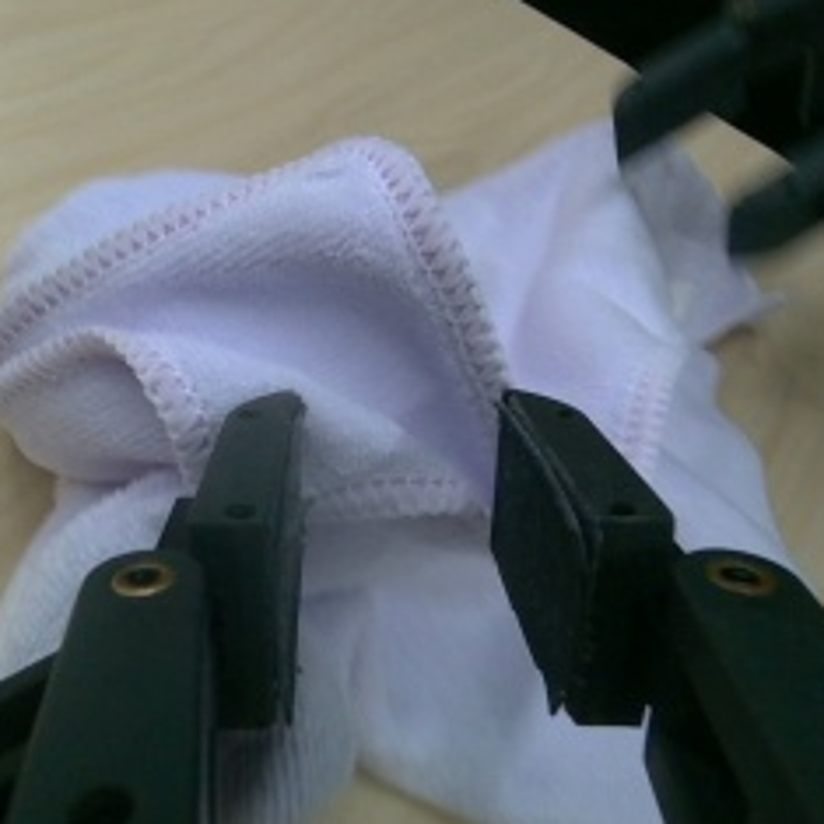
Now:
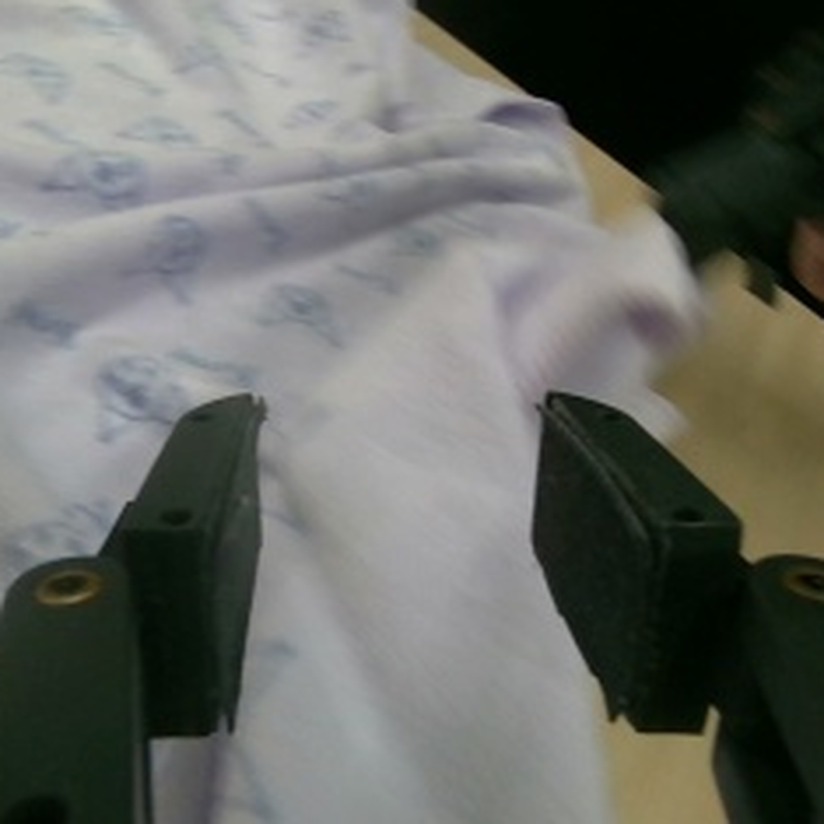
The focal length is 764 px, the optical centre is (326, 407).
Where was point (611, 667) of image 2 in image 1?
on the gripper
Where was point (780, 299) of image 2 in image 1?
out of view
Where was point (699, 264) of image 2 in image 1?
moved
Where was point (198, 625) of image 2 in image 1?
on the gripper
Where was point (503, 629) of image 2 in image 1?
hidden
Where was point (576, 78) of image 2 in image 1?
[634, 17]
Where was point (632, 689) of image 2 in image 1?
on the gripper
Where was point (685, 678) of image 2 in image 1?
on the gripper
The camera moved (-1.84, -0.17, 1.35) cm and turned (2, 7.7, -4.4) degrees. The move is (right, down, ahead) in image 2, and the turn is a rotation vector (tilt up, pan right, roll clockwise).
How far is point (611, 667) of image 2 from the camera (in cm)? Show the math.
In image 1: it moves with the camera, so can't triangulate
Depth ≈ 8.3 cm
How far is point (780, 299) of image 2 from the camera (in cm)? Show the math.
In image 1: out of view, so can't triangulate
Depth ≈ 44.0 cm
